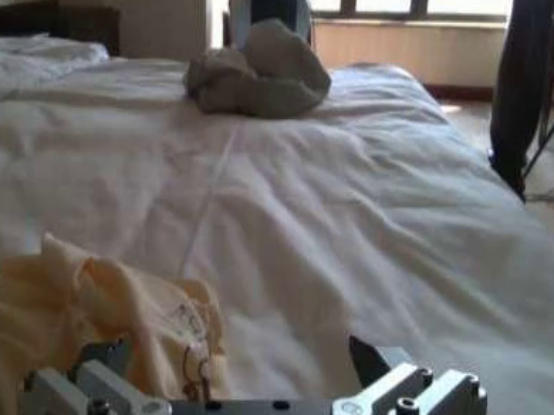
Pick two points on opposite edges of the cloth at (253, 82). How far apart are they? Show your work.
True size ≈ 28.5 cm
Edges: (204, 111), (310, 51)
Size in the image = √((310 - 204)² + (111 - 51)²) = 122 px
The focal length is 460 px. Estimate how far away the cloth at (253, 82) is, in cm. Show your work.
Distance from the camera = focal length · true size / size in the image = 460 · 28.5 / 122 = 107.5 cm
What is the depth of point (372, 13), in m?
4.38
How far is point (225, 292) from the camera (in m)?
0.45
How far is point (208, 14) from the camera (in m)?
3.34
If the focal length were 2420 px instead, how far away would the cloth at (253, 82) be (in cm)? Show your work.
Distance from the camera = focal length · true size / size in the image = 2420 · 28.5 / 122 = 565.3 cm
